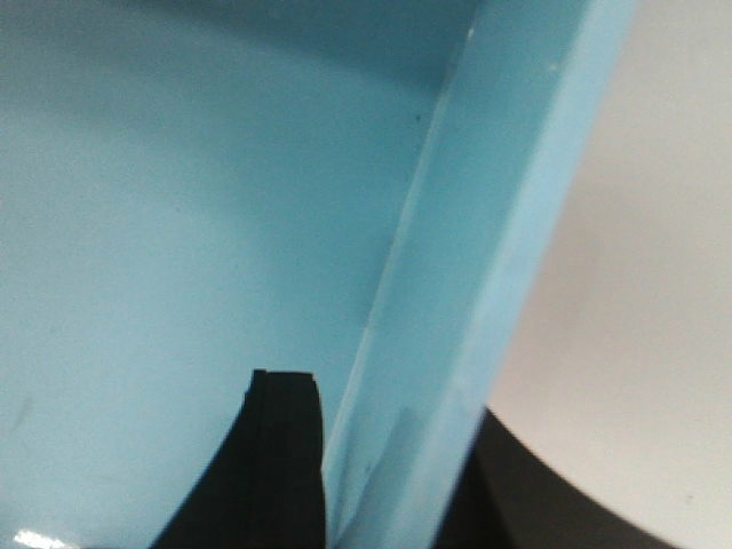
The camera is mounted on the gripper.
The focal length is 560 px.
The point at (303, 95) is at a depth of 0.169 m.
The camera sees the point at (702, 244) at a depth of 0.214 m.
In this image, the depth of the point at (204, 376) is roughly 0.184 m.
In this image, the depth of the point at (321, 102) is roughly 0.170 m.
